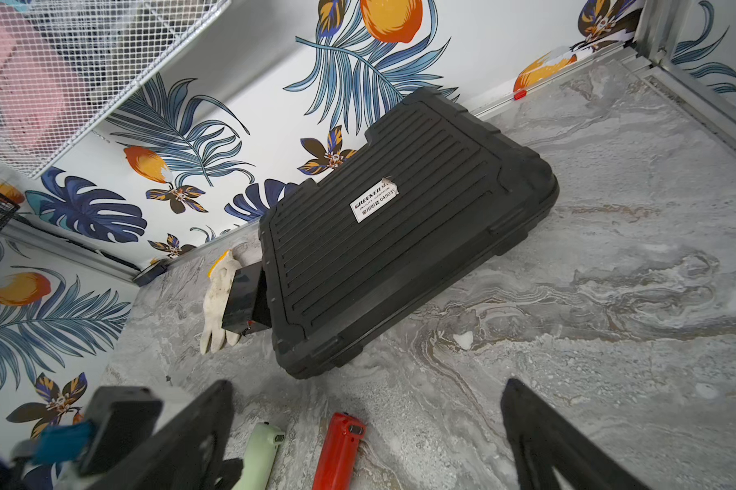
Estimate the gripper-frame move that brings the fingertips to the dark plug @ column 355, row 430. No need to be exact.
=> Left 2 centimetres, then down 21 centimetres, then forward 11 centimetres.
